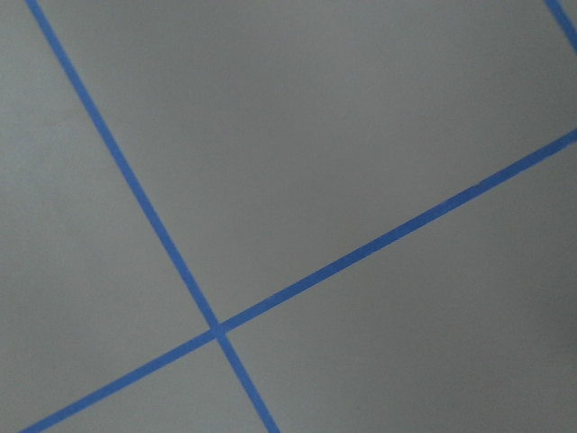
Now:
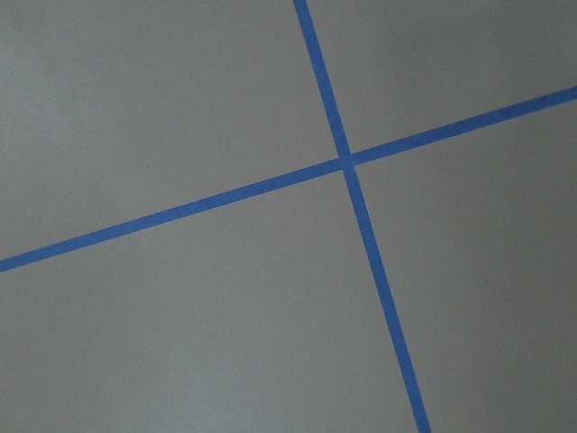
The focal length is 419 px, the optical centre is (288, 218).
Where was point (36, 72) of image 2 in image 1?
out of view
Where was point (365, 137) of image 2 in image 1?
[232, 305]
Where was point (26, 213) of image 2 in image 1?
out of view
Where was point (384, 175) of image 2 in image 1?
[255, 335]
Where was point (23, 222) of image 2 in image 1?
out of view
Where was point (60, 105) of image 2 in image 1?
out of view
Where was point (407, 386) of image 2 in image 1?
out of view
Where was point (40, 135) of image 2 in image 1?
out of view
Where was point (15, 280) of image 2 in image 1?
out of view
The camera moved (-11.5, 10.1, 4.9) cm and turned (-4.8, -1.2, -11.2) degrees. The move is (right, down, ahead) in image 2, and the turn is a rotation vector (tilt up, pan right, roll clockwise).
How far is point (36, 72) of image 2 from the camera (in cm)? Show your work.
Same point in image 1: out of view, so can't triangulate
Depth by eye ≈ 35.5 cm
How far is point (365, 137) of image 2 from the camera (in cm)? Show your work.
Same point in image 1: (232, 305)
Lens distortion: small
With the camera's turn undone = (232, 305) rotated by (4.8, 1.2, 11.2) degrees = (229, 258)
Disparity in x = 229 - 365 = -136 px
Pixels from centre = 229 - 288 = -59 px
Depth = (focal length × move right - pixels from centre × move ahead) / disparity = (419 × (-11.5) - (-59) × 4.9) / (-136) = (-4818.5 - (-289.1)) / (-136) = -4529.4 / (-136) = 33.3 cm
